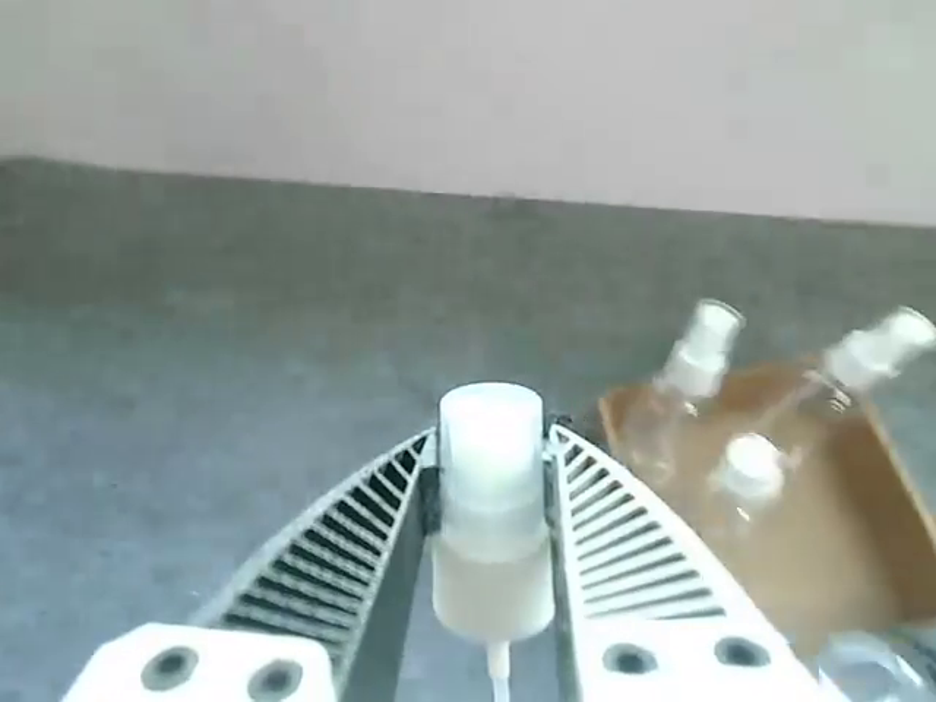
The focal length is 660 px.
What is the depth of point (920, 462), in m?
0.406
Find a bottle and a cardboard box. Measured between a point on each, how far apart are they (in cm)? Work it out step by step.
Bottle: pixel (869, 357), depth ≈ 30.2 cm
Cardboard box: pixel (840, 559), depth ≈ 37.7 cm
Gap in the image plane ≈ 11.9 cm
Depth gap = 37.7 - 30.2 = 7.5 cm
Straight-line distance = √(gap in the image plane² + depth gap²) = √(11.9² + 7.5²) = 14.1 cm
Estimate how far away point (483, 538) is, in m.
0.130
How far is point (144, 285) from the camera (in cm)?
50.0
